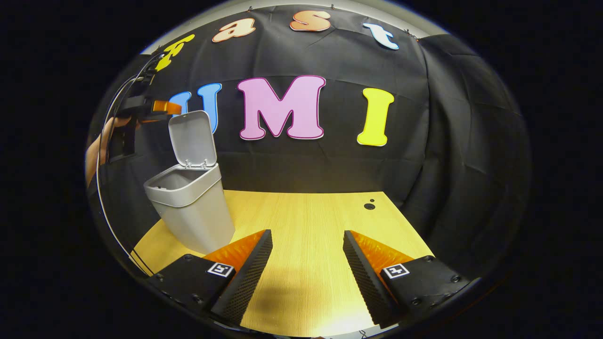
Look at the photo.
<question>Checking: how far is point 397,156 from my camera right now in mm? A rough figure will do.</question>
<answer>Estimated at 667 millimetres.</answer>
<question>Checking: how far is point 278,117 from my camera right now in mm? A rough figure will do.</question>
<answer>Estimated at 556 millimetres.</answer>
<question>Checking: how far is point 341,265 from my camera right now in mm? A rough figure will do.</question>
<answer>Estimated at 365 millimetres.</answer>
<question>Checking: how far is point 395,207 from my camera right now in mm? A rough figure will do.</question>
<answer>Estimated at 645 millimetres.</answer>
